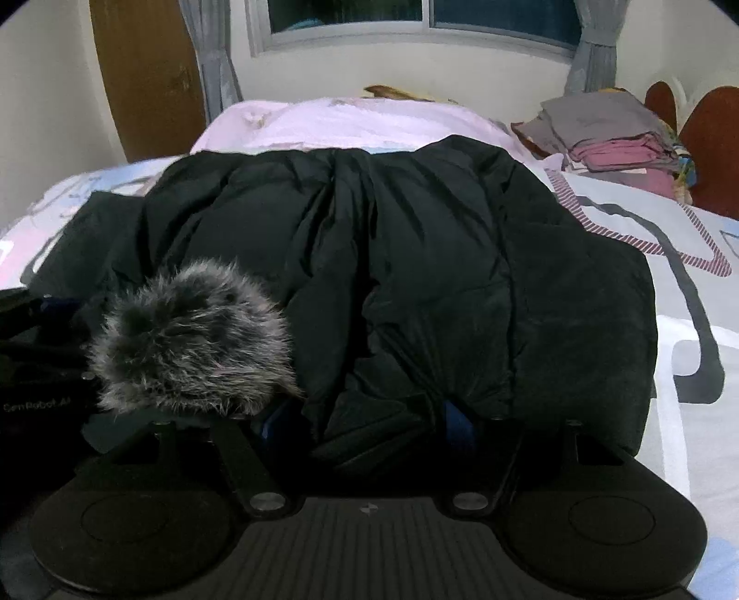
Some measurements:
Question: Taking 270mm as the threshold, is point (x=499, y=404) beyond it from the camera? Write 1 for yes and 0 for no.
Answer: 0

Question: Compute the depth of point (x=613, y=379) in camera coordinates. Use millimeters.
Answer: I'd say 134mm.

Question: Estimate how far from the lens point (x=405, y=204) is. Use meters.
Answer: 0.182m or so.

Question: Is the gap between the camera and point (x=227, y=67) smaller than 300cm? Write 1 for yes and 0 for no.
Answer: 1

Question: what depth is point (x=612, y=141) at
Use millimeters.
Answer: The depth is 812mm.

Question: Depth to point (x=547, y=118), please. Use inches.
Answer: Roughly 44.0in.

